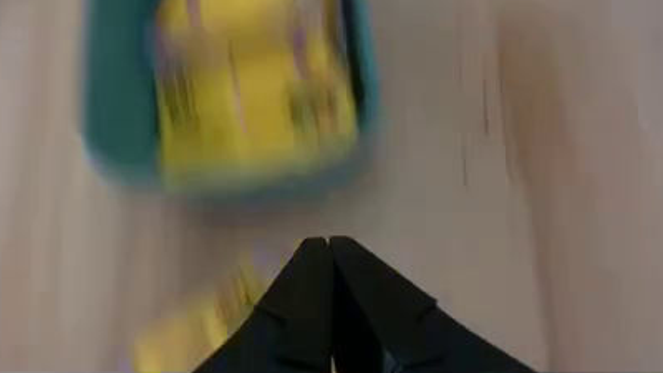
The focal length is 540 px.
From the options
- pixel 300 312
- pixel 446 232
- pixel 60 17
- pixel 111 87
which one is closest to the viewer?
pixel 300 312

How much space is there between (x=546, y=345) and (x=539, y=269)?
0.088ft

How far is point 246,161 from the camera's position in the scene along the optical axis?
199 mm

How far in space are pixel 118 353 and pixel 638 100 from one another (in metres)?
0.231

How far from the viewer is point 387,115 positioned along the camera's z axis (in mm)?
232

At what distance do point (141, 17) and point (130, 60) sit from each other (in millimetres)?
23

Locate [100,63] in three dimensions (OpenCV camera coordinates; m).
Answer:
(-0.087, -0.046, 0.193)

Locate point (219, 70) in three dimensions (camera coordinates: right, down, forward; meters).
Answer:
(-0.047, -0.049, 0.220)

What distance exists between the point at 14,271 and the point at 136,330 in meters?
0.068

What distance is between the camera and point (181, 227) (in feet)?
0.744

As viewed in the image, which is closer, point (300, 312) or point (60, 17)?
point (300, 312)

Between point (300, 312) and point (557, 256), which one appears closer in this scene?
point (300, 312)

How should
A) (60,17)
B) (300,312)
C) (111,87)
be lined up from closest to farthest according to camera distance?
(300,312) < (111,87) < (60,17)

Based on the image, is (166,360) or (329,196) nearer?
(166,360)

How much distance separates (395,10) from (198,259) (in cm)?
14.2

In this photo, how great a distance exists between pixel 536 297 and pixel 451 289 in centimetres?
2.9

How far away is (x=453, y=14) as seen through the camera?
24.3 cm

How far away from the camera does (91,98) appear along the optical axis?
0.608ft

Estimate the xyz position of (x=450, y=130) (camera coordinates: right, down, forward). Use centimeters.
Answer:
(4.8, -2.3, 22.7)

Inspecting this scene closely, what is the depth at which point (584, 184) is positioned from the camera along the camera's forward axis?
21.5cm

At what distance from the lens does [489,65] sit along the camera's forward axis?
0.234 m

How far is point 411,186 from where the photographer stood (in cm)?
22.2

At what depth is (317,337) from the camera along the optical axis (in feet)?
0.220
